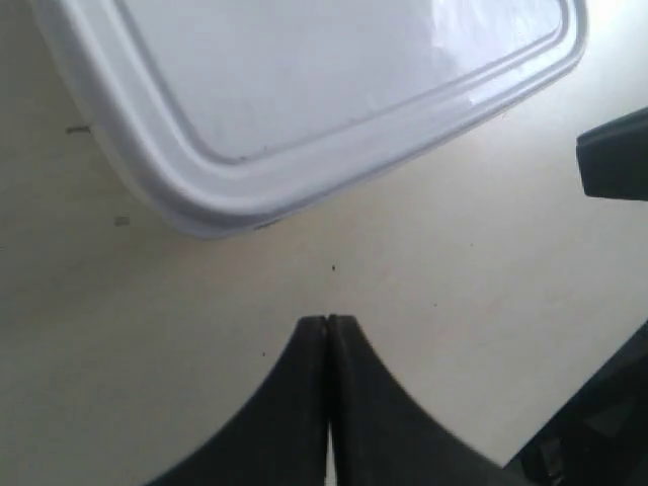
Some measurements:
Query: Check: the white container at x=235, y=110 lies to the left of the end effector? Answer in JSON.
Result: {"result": true}
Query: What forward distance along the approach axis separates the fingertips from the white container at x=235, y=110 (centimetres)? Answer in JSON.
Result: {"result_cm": 3.3}
